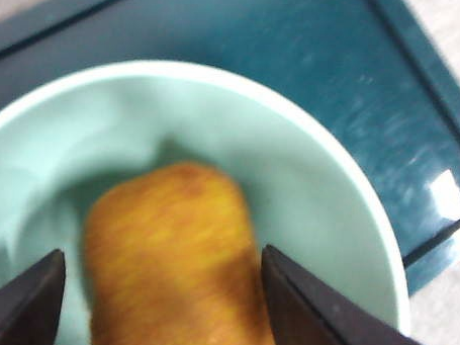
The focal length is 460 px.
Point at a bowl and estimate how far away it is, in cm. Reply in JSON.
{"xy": [138, 124], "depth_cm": 14.7}
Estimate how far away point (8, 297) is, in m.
0.10
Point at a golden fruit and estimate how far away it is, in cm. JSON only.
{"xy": [176, 276], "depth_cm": 11.6}
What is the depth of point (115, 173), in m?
0.16
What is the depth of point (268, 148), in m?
0.14
